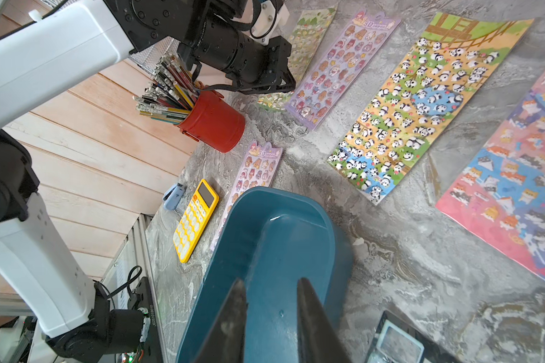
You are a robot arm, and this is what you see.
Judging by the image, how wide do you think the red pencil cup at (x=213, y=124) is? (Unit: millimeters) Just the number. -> 111
